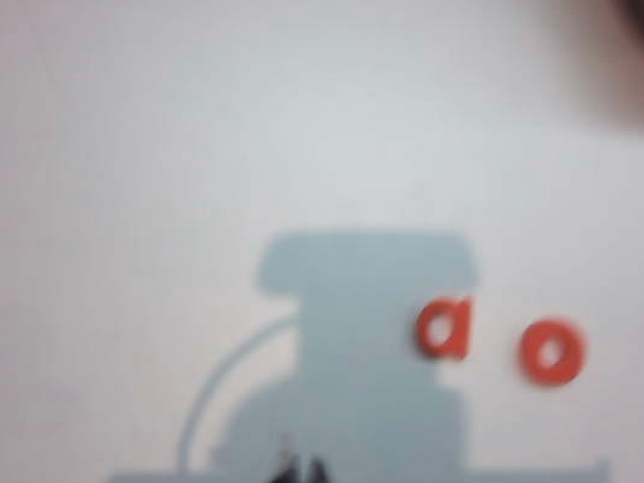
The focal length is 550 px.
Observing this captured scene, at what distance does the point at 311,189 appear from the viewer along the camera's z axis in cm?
22.9

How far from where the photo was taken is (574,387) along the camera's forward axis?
21.1cm

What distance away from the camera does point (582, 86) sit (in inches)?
9.16

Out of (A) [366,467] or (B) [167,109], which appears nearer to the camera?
(A) [366,467]

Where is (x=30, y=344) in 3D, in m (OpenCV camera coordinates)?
(-0.113, 0.040, 0.221)

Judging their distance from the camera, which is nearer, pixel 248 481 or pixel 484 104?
pixel 248 481

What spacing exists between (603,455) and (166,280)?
18.4 centimetres

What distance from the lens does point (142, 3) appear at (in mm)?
247

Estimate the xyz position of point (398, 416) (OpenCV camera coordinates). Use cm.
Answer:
(3.0, 6.8, 21.2)

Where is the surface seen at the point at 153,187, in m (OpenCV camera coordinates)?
(-0.069, -0.022, 0.232)

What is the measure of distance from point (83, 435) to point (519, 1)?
25.2 cm

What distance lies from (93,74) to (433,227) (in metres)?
0.157

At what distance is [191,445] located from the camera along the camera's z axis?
0.212m

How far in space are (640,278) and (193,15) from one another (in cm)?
21.8

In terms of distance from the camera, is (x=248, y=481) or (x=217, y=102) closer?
(x=248, y=481)

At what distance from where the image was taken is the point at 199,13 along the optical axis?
24.5 cm

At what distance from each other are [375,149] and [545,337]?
10.2 cm

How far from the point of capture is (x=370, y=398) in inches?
8.39

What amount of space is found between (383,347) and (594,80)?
0.477ft

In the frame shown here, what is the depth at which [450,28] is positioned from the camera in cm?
24.0

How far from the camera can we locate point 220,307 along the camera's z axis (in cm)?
22.2
